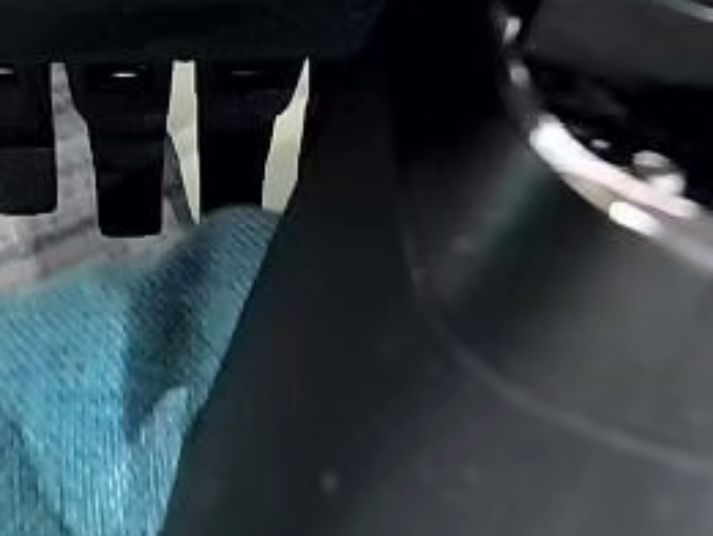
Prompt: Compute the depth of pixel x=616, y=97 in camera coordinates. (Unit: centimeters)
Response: 6.7 cm from the camera.

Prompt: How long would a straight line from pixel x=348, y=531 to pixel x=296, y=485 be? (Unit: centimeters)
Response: The distance is about 0.6 cm.

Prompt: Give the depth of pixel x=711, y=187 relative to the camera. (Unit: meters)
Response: I'd say 0.068 m.

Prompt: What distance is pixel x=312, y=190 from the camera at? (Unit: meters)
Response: Its depth is about 0.077 m.

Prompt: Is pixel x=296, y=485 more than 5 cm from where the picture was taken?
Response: yes

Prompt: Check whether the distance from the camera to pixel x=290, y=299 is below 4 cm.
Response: no

